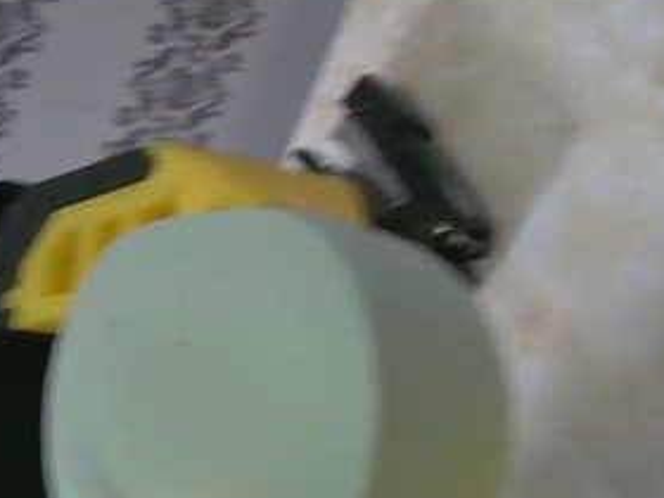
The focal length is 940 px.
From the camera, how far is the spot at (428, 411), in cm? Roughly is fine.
Approx. 8 cm.

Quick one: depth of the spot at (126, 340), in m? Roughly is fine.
Approx. 0.10 m.

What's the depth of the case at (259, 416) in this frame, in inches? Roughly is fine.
Approx. 3 in.

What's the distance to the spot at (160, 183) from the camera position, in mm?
Approx. 135 mm.

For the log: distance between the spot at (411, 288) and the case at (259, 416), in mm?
Approx. 18 mm.

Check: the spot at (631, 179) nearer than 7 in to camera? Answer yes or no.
No.

